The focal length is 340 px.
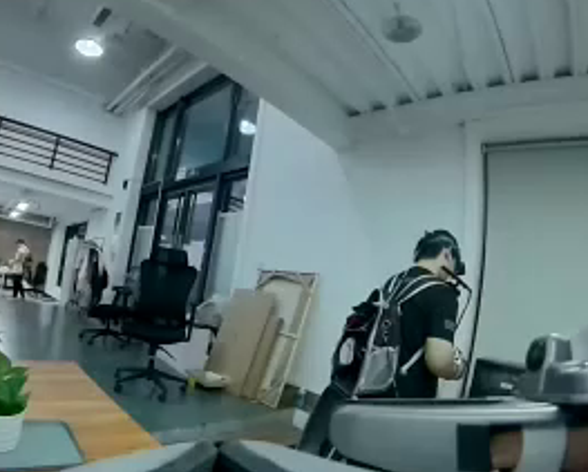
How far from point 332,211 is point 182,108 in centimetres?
440.2

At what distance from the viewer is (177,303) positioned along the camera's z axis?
277.2 centimetres

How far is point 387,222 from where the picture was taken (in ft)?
9.198

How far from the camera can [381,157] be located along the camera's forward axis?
2968 millimetres

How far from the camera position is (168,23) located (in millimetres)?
1708

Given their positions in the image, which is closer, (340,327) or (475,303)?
(475,303)

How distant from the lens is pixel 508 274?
2326 millimetres

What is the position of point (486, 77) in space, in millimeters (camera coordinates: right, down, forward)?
(1406, -1150, 2297)

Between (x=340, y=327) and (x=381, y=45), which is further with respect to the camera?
(x=340, y=327)

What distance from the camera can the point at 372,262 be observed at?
2790 millimetres

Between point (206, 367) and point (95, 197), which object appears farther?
point (95, 197)

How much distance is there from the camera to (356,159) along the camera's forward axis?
122.67 inches

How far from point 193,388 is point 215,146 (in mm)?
3729

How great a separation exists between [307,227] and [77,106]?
617.7 centimetres

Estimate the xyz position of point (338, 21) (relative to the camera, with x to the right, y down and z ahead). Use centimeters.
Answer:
(31.5, -132.6, 198.4)

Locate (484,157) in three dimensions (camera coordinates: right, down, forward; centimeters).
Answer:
(148.5, -62.3, 256.9)

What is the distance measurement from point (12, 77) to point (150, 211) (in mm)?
4124

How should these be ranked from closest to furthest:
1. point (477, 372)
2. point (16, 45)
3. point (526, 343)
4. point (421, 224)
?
1. point (477, 372)
2. point (526, 343)
3. point (421, 224)
4. point (16, 45)

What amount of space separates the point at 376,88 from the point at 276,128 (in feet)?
4.784

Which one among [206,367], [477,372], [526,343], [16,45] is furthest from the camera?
[16,45]

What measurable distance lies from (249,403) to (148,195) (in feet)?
15.802

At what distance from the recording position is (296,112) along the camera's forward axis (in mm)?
2690

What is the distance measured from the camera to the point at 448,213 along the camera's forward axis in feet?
8.333
